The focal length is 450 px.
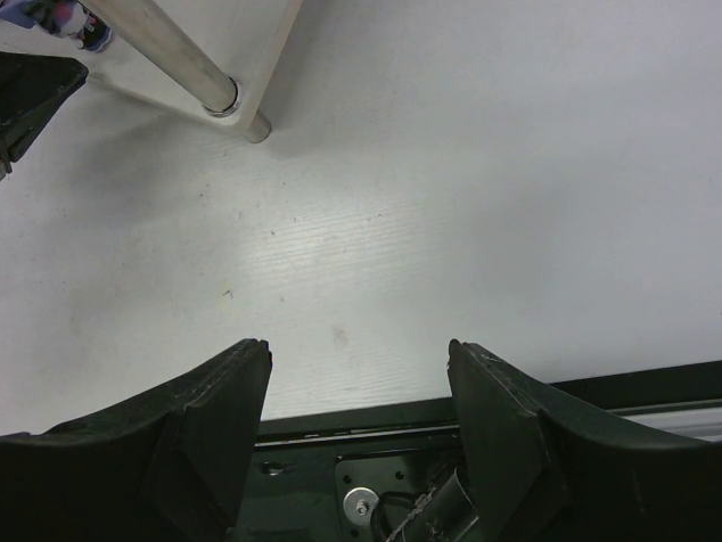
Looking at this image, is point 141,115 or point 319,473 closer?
point 319,473

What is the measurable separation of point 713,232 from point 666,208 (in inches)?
1.34

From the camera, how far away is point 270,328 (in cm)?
35.8

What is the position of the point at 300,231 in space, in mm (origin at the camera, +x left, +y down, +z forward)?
(48, -31, 357)

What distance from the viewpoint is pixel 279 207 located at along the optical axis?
1.184ft

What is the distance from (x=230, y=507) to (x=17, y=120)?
0.278 m

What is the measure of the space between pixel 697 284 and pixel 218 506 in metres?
0.342

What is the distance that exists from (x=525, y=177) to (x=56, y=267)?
15.84 inches

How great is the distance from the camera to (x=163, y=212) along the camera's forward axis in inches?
14.88

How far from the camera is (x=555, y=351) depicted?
0.323 m

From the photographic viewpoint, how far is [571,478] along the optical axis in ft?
0.214

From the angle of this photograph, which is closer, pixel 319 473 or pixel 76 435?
pixel 76 435

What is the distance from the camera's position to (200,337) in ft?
1.204

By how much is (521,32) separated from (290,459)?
0.373 meters

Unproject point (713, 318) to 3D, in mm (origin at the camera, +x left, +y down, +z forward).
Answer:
(-244, 33, 307)

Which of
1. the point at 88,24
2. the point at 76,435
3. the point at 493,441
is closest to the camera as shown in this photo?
the point at 76,435

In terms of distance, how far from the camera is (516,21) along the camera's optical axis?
33.7 cm

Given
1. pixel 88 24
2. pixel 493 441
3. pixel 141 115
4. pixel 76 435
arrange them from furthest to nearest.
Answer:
pixel 141 115 > pixel 88 24 > pixel 493 441 > pixel 76 435

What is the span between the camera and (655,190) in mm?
316

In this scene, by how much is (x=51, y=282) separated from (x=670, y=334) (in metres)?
0.499

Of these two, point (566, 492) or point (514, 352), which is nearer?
point (566, 492)

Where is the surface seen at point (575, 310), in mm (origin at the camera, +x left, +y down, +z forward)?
(-154, 28, 322)

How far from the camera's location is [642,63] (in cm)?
32.1
